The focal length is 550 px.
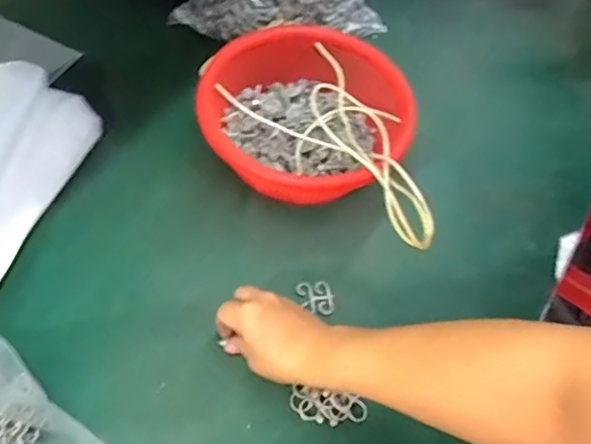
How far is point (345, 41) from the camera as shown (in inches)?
24.75

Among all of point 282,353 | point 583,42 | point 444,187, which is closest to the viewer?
point 282,353

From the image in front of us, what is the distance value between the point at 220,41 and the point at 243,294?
378 mm

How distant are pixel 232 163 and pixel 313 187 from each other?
0.083 meters

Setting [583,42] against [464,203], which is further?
[583,42]

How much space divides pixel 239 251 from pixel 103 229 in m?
0.139

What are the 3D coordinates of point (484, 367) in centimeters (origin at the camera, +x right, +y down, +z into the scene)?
(11.3, 8.7, 33.7)

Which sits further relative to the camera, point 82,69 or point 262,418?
point 82,69

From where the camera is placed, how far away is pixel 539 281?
1.972 ft

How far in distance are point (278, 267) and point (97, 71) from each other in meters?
0.350

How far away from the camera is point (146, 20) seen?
2.451ft

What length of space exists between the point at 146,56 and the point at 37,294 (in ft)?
1.125

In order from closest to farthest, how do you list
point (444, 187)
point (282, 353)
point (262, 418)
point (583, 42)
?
point (282, 353) < point (262, 418) < point (444, 187) < point (583, 42)

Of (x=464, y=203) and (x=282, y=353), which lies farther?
(x=464, y=203)

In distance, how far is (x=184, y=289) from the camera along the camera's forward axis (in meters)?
0.534

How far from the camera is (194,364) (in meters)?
0.506

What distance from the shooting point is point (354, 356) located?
0.405 meters

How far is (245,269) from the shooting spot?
0.559 meters

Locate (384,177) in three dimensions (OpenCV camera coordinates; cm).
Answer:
(8.2, -4.1, 51.7)

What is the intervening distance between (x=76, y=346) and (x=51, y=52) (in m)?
0.395

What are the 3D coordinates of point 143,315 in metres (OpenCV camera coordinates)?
(-0.144, 0.088, 0.517)

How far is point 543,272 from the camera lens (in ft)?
1.982

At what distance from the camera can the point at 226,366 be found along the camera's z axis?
1.672 ft
